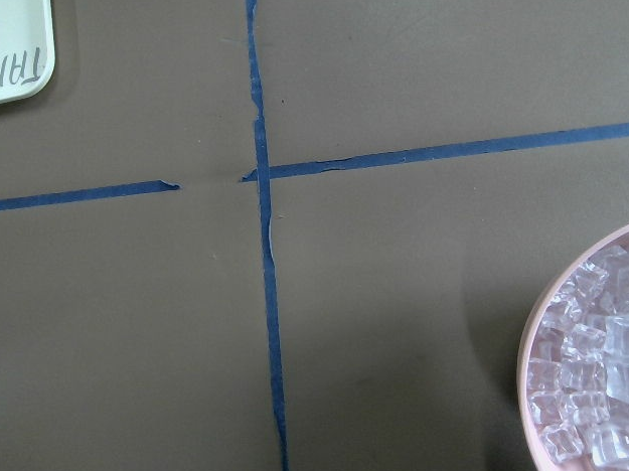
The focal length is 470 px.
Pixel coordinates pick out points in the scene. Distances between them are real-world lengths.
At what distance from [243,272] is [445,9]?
26.2 centimetres

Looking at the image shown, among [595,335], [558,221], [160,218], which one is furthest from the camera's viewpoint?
[160,218]

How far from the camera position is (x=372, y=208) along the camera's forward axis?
36.5 centimetres

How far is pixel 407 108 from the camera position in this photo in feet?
1.192

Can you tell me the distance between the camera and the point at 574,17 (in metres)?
0.344

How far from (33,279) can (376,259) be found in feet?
1.002

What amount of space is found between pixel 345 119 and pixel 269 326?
0.178m

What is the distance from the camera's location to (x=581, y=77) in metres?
0.342

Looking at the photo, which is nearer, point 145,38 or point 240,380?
point 240,380

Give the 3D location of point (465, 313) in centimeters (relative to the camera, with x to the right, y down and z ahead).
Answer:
(11.3, 5.8, 34.9)

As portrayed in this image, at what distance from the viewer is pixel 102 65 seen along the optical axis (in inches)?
16.23

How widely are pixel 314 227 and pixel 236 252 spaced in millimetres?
68

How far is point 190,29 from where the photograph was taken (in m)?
0.399

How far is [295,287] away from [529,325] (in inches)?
7.02

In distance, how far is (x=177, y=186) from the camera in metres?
0.394

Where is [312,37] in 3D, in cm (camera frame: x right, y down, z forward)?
(-0.2, -16.2, 38.0)

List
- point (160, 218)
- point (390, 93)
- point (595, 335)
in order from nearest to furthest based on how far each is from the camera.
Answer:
point (595, 335)
point (390, 93)
point (160, 218)

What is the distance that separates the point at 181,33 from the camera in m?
0.400

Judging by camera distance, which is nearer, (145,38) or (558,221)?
(558,221)

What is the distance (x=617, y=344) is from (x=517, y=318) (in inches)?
2.77

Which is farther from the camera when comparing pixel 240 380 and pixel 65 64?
pixel 65 64

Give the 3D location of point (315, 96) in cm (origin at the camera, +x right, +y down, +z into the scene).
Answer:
(0.1, -11.3, 37.7)

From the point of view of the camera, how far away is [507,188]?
347mm
